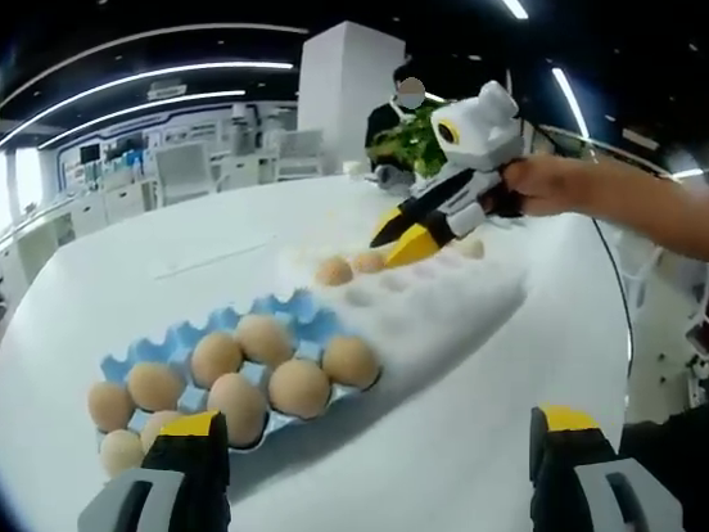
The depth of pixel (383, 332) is 0.23 metres.
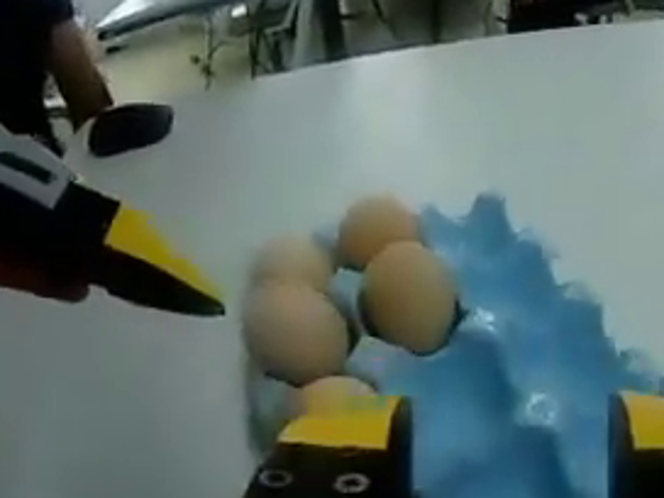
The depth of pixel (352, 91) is 0.53 metres.
